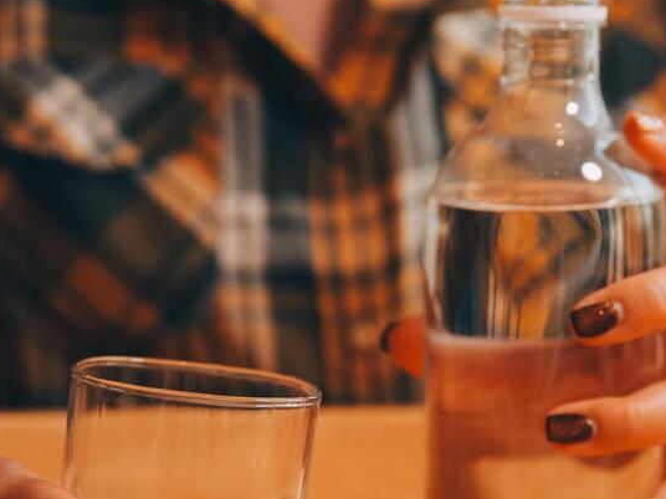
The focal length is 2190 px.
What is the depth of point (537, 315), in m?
0.64
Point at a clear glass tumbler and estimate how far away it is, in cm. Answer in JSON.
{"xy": [203, 482], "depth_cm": 58.8}
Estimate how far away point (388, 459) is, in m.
0.86
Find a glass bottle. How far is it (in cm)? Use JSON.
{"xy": [531, 364], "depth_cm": 64.3}
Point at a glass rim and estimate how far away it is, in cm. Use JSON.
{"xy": [191, 396], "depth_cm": 58.0}
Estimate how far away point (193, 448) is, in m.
0.58
